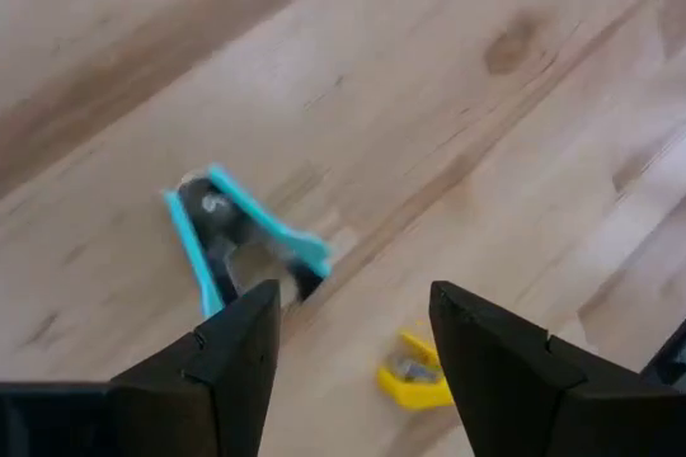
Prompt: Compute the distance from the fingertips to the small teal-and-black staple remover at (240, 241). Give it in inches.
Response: 1.9

